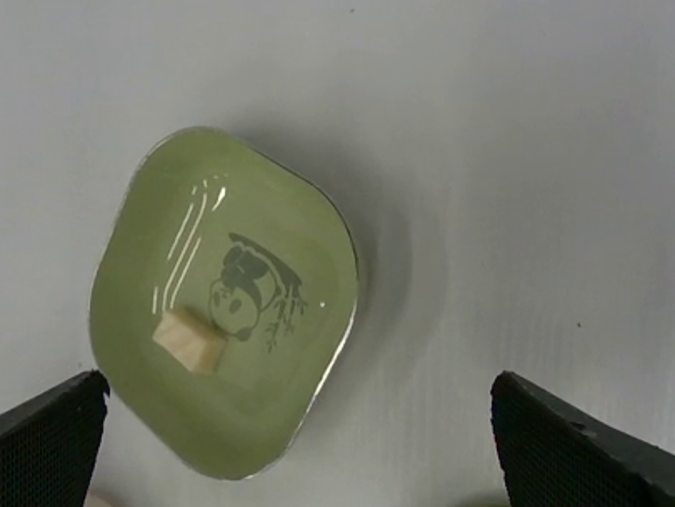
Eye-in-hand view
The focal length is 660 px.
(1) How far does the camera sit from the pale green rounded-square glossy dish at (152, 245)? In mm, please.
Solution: 333
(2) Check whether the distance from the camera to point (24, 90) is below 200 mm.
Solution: Nope
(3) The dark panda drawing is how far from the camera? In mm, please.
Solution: 320
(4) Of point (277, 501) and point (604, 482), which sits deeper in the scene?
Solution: point (277, 501)
